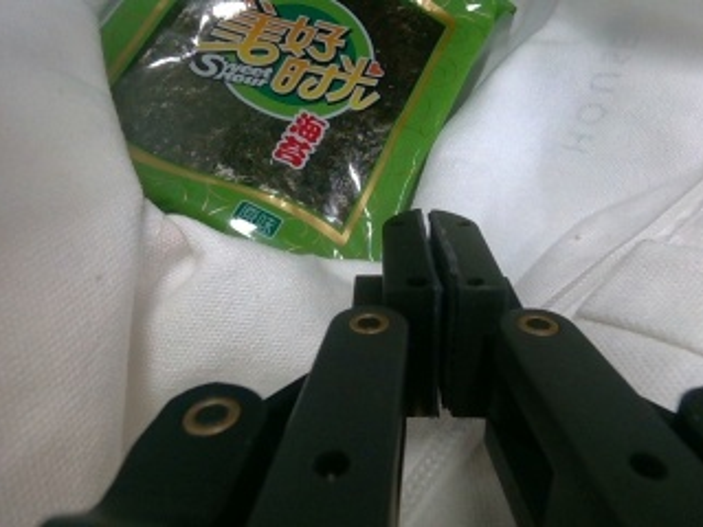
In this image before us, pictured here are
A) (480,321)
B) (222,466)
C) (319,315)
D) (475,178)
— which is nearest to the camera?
(222,466)

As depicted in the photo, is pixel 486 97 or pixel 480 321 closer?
pixel 480 321

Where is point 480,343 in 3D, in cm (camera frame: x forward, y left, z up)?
(7.6, -2.1, -1.3)

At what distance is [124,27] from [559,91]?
0.462 ft

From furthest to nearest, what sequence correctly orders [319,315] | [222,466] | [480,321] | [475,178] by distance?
1. [475,178]
2. [319,315]
3. [480,321]
4. [222,466]

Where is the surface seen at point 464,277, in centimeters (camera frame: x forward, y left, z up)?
(7.6, -1.8, -0.2)

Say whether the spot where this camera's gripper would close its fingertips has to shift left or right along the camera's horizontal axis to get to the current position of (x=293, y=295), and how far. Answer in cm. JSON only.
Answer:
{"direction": "left", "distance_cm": 2.7}

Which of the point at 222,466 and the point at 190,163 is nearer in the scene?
the point at 222,466

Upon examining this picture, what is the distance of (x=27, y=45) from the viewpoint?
0.349 ft

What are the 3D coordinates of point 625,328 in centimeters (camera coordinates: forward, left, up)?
(7.7, -4.7, -1.1)

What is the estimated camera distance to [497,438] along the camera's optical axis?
7.4 cm

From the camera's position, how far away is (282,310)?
10.2 cm

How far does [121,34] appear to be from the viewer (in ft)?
0.495

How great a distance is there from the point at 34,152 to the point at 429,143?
0.103m

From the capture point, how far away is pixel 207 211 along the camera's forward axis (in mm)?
136

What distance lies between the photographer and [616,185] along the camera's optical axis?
0.449ft

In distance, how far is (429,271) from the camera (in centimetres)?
8.0

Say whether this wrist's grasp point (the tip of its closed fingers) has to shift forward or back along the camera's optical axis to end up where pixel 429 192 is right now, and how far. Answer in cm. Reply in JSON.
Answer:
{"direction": "forward", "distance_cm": 2.9}

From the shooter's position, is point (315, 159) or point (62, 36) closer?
point (62, 36)

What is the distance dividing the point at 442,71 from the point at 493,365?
0.382 feet

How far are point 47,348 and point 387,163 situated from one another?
0.101 m

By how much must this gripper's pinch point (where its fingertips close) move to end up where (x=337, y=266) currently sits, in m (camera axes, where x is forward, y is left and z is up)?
(0.017, 0.018, -0.005)

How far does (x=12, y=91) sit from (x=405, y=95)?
0.104 metres

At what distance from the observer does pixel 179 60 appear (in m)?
0.152

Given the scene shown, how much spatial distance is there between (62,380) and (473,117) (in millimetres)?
125

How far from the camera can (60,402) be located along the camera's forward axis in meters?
0.078

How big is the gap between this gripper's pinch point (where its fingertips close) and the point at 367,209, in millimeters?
39
